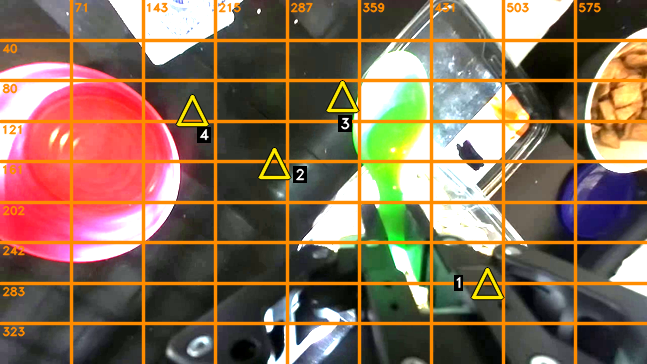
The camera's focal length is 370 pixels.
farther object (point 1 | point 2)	point 2
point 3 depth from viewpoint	30.3 centimeters
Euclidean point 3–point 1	23.0 centimeters
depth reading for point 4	27.9 centimeters
